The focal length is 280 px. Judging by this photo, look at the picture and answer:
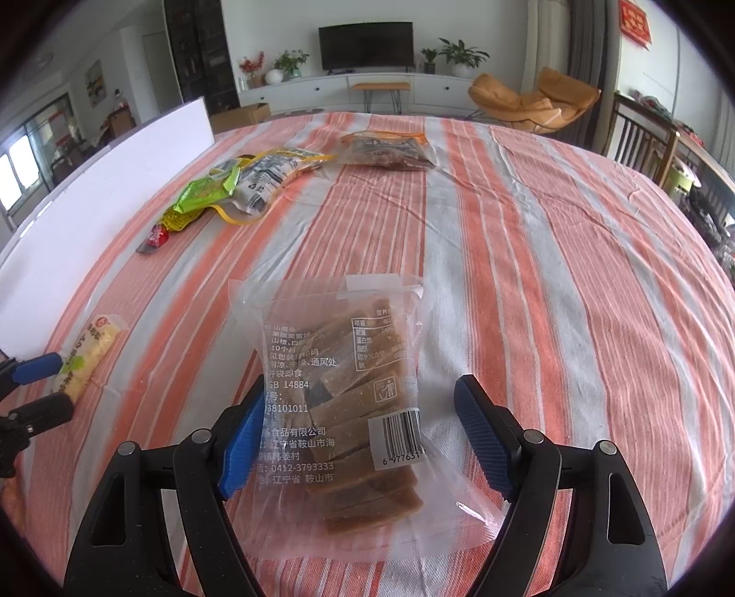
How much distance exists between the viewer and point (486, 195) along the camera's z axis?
22.0 cm

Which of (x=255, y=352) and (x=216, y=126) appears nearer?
(x=255, y=352)

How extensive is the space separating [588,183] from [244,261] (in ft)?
1.299

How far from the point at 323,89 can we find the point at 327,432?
112.31 inches

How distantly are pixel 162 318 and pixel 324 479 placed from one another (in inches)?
5.87

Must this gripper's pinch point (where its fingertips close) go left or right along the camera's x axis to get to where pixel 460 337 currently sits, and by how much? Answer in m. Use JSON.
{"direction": "right", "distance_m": 0.048}

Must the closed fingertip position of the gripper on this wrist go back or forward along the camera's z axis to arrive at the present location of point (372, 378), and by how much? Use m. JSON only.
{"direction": "back", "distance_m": 0.026}

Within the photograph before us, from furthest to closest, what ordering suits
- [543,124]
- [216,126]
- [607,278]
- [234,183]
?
[216,126], [543,124], [234,183], [607,278]

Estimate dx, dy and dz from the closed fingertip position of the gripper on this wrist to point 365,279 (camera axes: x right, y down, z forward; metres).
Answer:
(0.000, -0.050, 0.035)

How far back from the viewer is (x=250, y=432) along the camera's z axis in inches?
3.28

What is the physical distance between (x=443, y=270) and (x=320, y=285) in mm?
74

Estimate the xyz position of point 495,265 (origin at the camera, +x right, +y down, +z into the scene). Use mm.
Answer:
(84, -25, 167)

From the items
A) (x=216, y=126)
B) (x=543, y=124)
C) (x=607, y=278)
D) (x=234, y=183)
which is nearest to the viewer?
(x=607, y=278)

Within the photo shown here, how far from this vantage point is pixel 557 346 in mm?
128

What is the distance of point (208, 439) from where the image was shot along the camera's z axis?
0.066 meters

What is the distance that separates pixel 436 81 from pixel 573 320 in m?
2.632

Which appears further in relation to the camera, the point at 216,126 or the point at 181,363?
the point at 216,126

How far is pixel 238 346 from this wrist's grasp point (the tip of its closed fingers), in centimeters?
7.1

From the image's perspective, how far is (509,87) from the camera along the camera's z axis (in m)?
1.741

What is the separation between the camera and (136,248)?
21.6 centimetres

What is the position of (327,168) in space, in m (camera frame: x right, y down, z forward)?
(-0.037, -0.139, 0.268)

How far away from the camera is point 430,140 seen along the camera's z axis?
312 millimetres

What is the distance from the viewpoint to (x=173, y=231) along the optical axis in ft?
0.740

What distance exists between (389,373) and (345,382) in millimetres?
17

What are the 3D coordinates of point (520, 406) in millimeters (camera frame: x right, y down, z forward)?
(73, 48, 111)

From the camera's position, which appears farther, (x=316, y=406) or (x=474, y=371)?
(x=474, y=371)

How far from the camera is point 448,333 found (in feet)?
0.456
